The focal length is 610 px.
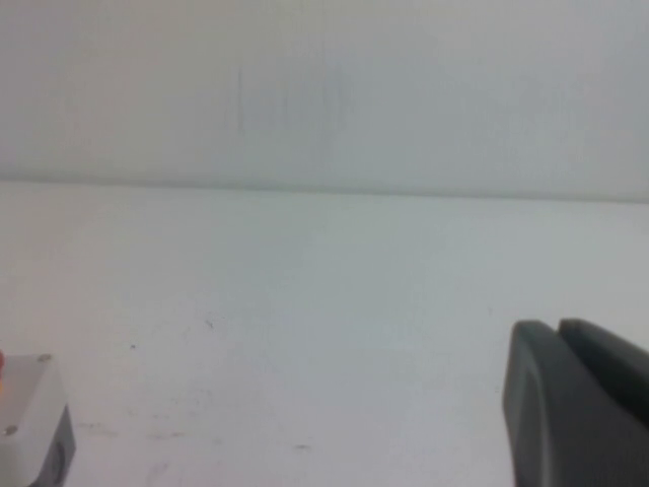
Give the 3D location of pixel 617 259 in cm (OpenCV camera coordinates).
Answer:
(29.0, 0.9, 59.6)

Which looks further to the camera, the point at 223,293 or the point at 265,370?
the point at 223,293

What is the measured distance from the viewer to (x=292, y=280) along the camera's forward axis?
0.554 m

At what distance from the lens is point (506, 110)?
687 mm

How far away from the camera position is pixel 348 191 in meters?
0.737

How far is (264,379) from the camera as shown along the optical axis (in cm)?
42.6

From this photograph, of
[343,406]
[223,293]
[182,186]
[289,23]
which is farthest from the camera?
[182,186]

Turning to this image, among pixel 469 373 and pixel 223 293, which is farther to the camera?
pixel 223 293

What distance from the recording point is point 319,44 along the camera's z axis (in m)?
0.647

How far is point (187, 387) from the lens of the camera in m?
0.418

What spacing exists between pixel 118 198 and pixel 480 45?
44.3 centimetres

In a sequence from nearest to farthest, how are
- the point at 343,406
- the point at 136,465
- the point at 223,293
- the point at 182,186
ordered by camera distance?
the point at 136,465 < the point at 343,406 < the point at 223,293 < the point at 182,186

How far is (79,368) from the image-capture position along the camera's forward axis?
0.436m

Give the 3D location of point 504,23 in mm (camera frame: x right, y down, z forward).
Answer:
(194, -234, 638)

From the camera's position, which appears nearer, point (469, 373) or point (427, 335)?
point (469, 373)

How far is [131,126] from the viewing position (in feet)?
2.296

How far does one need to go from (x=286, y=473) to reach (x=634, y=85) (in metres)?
0.573

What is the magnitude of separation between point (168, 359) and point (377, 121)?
14.93 inches

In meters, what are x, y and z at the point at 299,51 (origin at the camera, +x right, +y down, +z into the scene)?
(-0.018, -0.211, 0.651)

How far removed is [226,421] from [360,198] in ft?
1.336

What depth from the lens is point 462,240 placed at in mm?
634

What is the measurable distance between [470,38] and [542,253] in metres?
0.237

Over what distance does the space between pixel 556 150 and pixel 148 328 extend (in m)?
0.500
